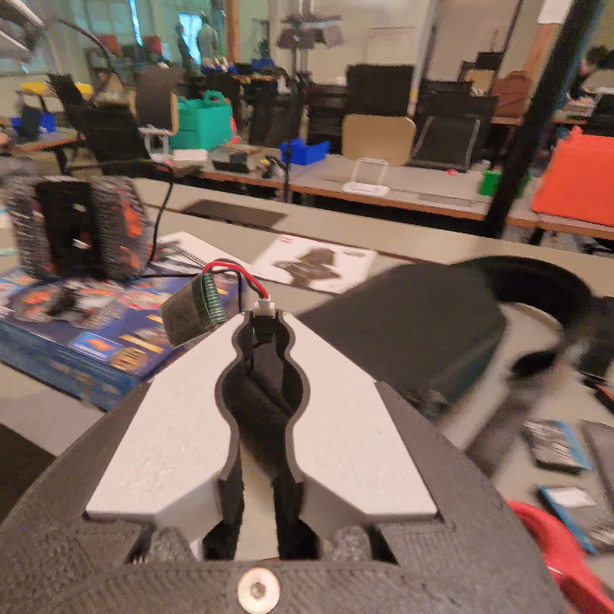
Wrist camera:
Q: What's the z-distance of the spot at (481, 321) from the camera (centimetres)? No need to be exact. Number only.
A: 43
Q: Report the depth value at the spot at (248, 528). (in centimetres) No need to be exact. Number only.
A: 27
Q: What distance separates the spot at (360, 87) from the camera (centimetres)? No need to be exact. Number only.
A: 176
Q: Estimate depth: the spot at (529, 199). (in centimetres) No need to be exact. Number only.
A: 199
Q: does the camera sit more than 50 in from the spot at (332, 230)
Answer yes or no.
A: No
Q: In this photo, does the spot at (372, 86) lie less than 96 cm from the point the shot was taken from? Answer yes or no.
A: No
